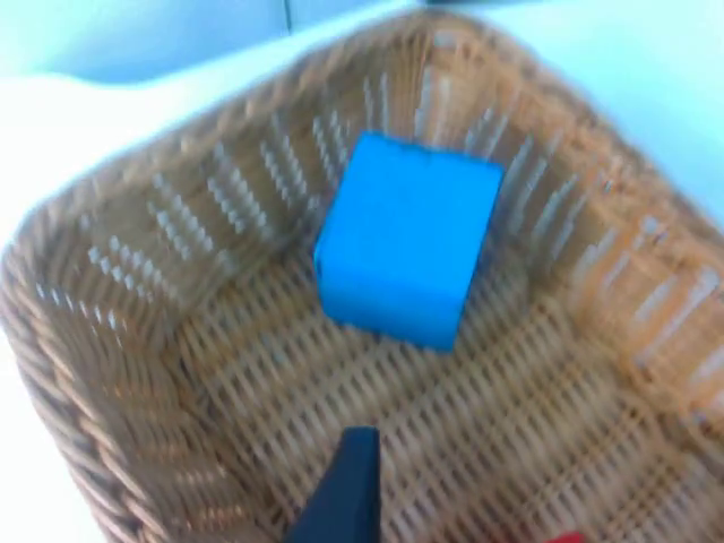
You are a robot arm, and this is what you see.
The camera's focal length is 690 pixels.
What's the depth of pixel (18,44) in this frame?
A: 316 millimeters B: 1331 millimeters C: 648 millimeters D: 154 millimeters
A
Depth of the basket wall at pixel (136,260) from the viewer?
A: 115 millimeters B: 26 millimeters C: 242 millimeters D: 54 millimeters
C
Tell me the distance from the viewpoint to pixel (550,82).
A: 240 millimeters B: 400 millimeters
A
